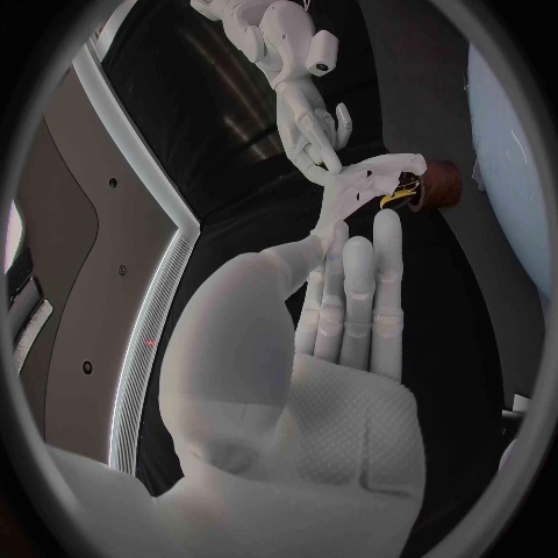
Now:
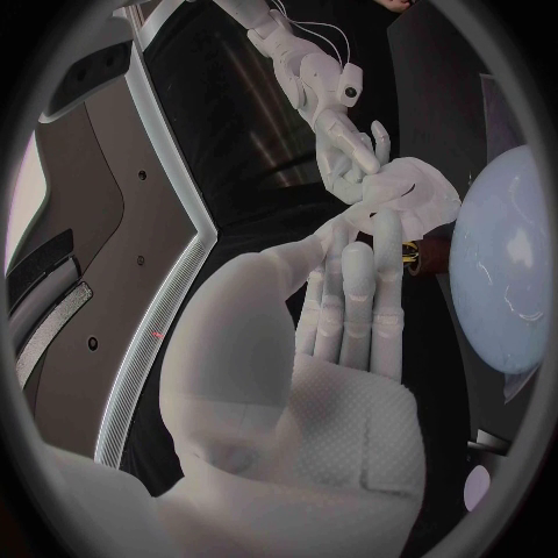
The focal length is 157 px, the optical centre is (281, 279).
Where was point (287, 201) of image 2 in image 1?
[266, 175]
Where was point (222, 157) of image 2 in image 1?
[192, 144]
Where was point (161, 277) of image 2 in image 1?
[146, 282]
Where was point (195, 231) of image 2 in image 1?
[176, 228]
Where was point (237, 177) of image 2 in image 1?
[211, 161]
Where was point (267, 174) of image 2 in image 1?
[241, 151]
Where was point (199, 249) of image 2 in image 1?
[182, 245]
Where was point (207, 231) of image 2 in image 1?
[188, 225]
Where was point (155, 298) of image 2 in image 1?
[143, 305]
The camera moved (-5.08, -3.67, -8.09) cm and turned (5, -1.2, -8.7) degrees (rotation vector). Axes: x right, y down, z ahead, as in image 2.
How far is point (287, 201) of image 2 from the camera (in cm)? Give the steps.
Match in image 1: (266, 175)
Lens distortion: too large to triangulate
Depth by eye ≈ 127.7 cm
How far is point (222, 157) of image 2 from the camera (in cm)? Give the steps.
Match in image 1: (192, 144)
Lens distortion: too large to triangulate
Depth by eye ≈ 111.6 cm
